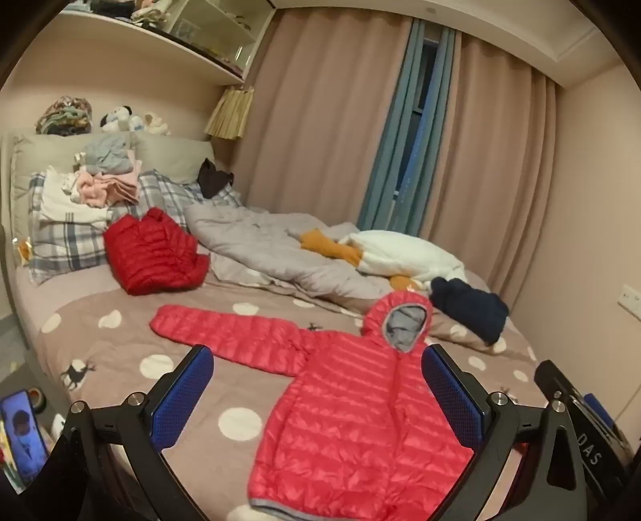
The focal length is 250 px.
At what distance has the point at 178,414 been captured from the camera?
71 mm

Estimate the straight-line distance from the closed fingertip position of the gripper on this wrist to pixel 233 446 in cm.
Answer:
27.8

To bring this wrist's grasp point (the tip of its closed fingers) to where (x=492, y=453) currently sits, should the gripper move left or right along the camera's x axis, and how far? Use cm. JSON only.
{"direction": "right", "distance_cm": 4.8}

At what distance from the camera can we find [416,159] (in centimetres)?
126.8

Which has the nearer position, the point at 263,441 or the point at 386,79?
the point at 263,441

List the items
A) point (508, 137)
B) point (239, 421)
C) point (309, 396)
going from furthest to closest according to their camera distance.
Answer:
point (508, 137)
point (309, 396)
point (239, 421)

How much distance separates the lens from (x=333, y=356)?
0.487 meters

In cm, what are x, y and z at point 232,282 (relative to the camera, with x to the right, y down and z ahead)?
(-26.7, 2.2, 72.9)

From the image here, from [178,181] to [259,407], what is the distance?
1.200 metres

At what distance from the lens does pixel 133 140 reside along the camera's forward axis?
0.854m

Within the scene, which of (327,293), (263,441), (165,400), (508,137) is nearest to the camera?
(165,400)

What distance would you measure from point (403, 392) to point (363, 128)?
143.7cm

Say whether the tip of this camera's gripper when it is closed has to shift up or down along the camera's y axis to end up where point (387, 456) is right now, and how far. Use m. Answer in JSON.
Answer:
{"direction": "down", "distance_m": 0.209}

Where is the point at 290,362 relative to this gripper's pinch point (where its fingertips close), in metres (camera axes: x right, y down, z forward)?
(-0.055, 0.133, 0.327)

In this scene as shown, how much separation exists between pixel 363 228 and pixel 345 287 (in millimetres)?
801

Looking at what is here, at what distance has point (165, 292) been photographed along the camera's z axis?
576 mm

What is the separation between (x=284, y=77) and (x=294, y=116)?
344 millimetres

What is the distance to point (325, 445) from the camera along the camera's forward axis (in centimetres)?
28.3

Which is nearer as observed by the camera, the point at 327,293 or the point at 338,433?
the point at 338,433

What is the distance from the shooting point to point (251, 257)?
86.8cm

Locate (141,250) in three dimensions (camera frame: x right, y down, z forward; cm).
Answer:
(-49.2, -6.8, 55.7)

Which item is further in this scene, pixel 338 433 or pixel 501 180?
pixel 501 180

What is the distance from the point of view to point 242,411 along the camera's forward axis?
0.338 meters

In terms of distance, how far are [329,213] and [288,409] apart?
4.403 feet

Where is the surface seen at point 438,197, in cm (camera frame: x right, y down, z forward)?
(69.7, -45.3, 128.2)

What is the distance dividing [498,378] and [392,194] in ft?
3.802

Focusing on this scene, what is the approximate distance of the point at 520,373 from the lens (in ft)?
1.858
